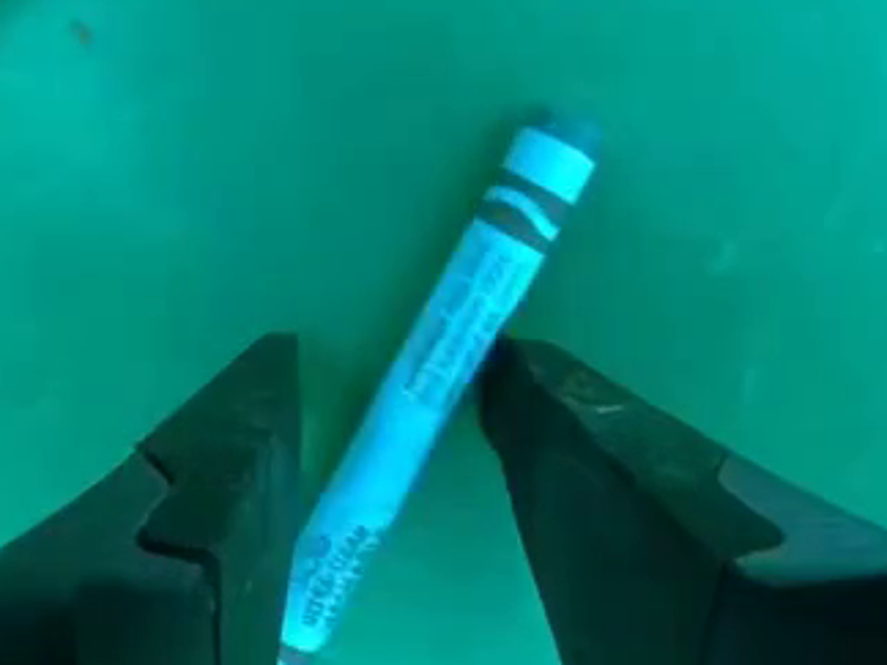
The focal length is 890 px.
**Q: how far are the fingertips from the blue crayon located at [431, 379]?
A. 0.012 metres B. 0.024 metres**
A

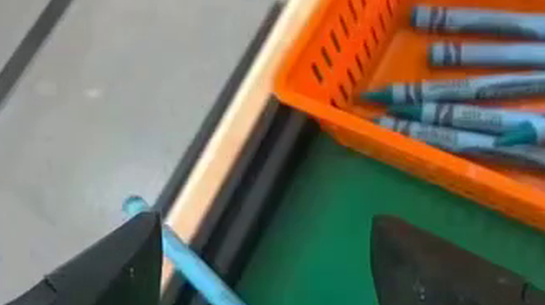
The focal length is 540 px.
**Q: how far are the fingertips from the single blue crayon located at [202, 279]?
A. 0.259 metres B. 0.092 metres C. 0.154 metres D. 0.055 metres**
B

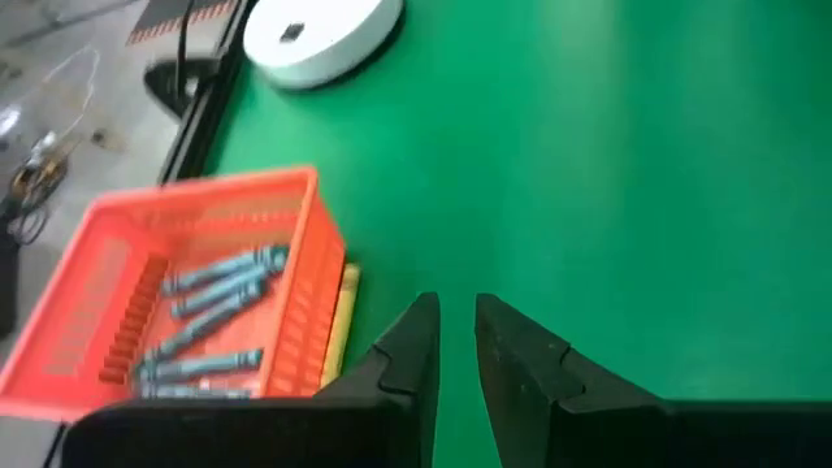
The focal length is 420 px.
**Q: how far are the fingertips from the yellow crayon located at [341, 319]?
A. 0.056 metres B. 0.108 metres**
B

